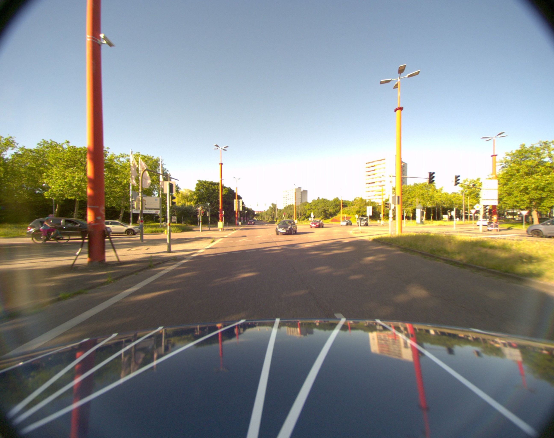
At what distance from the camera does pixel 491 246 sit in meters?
8.14

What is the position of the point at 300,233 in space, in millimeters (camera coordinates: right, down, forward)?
(2414, 1350, 20998)

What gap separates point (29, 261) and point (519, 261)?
16885 mm

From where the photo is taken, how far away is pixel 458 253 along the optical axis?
6.89 metres

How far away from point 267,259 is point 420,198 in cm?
7594

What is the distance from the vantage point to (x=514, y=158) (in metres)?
38.7

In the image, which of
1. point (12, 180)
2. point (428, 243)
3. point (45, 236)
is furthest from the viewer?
point (12, 180)

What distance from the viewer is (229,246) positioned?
12.5 meters

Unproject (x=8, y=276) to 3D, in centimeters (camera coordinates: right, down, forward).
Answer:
(-838, 172, 604)

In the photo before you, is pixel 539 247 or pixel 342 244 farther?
pixel 342 244

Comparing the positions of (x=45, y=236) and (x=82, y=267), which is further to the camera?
(x=45, y=236)

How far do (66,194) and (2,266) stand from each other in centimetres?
1807

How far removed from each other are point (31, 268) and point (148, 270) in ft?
14.4

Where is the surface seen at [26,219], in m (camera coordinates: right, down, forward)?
(-53.81, -0.35, 41.54)

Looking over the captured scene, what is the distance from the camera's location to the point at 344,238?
15.4 metres

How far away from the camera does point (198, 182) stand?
60336 millimetres

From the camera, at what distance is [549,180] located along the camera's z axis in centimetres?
3375

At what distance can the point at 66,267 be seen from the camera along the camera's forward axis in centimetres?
722

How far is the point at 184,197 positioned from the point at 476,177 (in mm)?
100608

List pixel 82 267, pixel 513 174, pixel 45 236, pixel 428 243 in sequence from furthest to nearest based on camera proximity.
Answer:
1. pixel 513 174
2. pixel 45 236
3. pixel 428 243
4. pixel 82 267

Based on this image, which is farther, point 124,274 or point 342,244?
point 342,244

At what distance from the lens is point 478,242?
9.32 meters

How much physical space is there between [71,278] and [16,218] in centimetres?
6073
